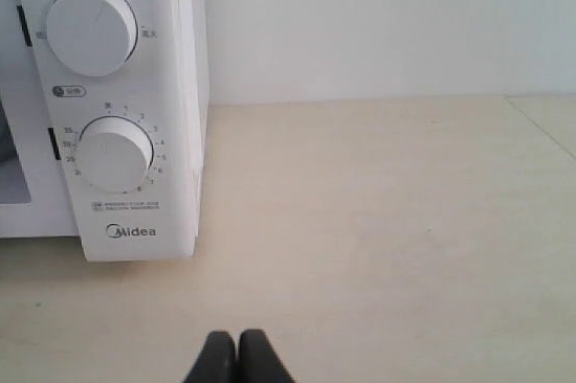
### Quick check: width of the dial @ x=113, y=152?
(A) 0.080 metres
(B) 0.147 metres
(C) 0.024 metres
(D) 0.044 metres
D

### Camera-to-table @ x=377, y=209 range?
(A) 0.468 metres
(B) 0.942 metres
A

